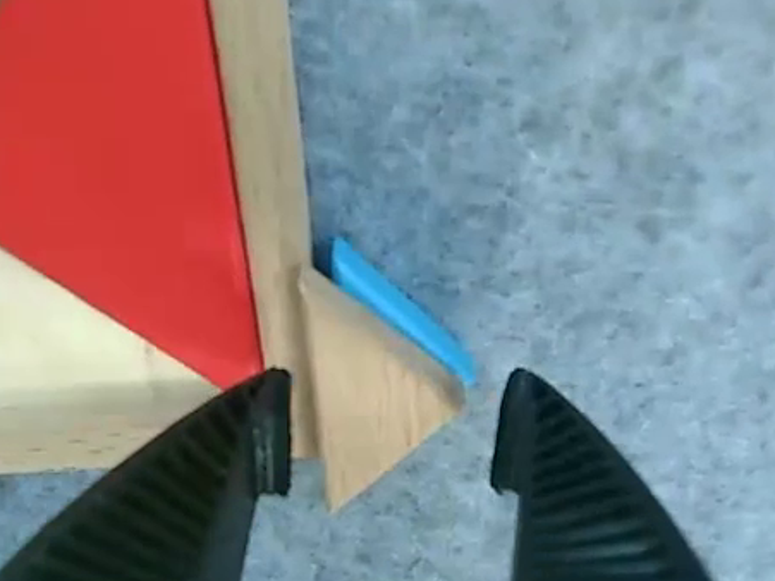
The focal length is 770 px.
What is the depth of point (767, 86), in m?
0.115
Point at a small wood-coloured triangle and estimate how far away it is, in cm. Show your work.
Position in the image: (365, 384)
Endpoints: (314, 390), (451, 374)
Span in the image = √((451 - 314)² + (390 - 374)²) = 138 px
Actual span ≈ 2.3 cm
Distance = focal length × actual span / span in the image = 770 × 2.3 / 138 = 12.8 cm
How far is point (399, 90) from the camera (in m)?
0.117
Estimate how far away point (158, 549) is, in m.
0.087
